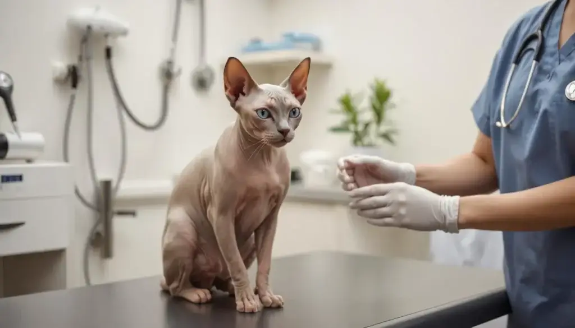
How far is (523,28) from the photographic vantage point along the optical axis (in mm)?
1191

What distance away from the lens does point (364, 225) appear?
223 cm

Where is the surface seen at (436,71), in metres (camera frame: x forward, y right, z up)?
(2.27, 0.56, 0.35)

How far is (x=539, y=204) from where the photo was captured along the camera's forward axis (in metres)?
0.95

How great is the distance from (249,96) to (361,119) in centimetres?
158

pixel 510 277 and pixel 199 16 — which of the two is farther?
pixel 199 16

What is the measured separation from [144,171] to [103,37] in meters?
0.52

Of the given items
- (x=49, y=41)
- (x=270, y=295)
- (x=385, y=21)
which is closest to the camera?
(x=270, y=295)

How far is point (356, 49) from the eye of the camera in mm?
2518

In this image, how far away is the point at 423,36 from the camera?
2.31m

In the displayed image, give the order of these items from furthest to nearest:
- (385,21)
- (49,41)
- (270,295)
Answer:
1. (385,21)
2. (49,41)
3. (270,295)

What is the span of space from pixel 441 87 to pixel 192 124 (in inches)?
39.8

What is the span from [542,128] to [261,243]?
51 centimetres

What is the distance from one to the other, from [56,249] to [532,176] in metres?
1.40

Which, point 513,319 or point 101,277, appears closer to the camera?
point 513,319

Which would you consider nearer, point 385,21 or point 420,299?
point 420,299

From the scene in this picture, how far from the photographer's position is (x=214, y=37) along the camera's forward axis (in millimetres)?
2592

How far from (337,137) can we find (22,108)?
1.24 meters

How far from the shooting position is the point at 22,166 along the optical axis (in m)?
1.74

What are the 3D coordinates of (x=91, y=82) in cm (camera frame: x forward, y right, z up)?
(211, -69, 29)

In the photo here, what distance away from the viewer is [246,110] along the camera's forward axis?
915 millimetres

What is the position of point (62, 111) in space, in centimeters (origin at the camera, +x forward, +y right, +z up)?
(208, -78, 18)

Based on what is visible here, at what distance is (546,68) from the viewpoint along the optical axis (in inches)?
41.8
